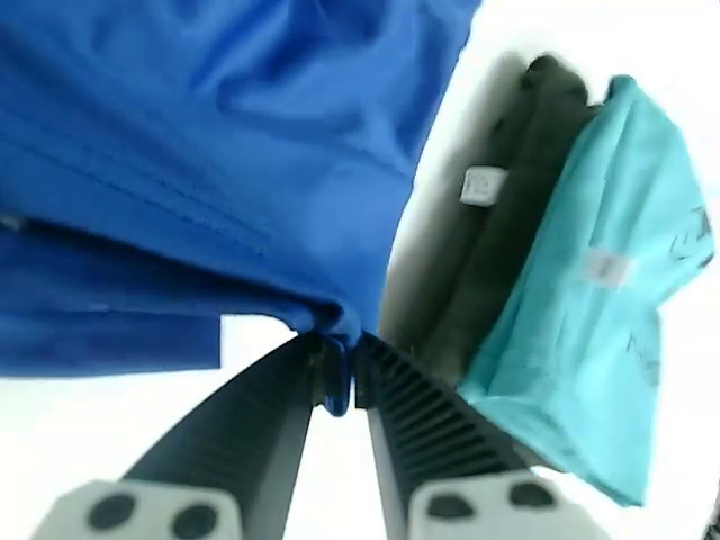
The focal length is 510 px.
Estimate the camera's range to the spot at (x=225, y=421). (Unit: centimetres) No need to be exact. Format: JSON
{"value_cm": 9}
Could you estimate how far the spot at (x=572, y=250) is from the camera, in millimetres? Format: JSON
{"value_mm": 180}
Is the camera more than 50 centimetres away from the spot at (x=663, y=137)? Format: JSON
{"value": false}
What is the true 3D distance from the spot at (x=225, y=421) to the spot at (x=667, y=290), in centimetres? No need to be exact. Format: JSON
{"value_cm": 24}
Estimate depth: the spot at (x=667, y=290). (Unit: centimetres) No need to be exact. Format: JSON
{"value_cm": 26}
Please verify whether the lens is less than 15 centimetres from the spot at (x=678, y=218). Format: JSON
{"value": false}
